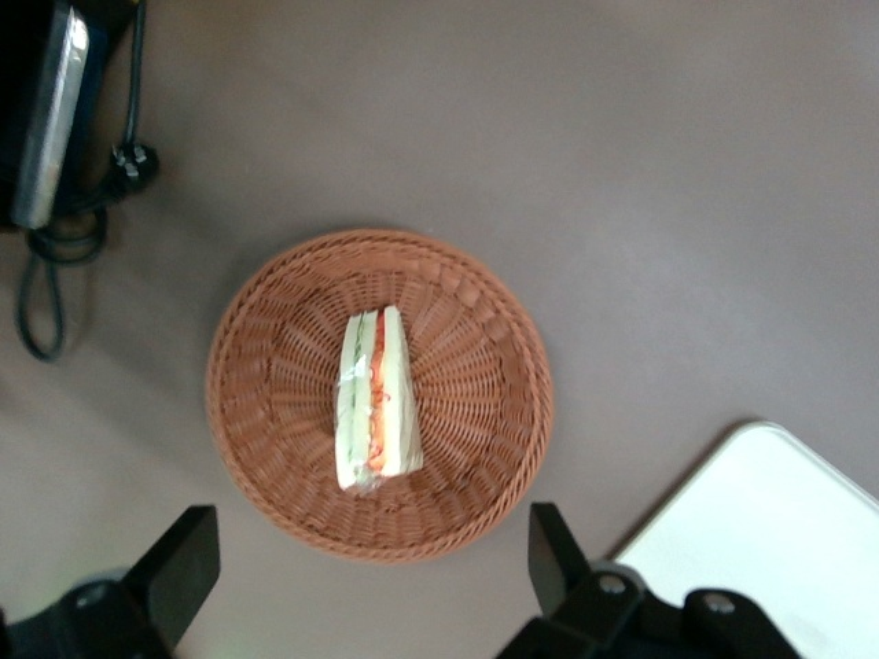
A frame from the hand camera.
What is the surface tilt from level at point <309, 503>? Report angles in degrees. 47 deg
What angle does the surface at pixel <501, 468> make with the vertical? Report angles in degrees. 26 deg
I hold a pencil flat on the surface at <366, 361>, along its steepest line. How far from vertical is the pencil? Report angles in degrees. 40 deg
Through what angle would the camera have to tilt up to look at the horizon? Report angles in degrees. 79 deg
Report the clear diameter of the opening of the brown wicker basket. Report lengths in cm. 27.6 cm
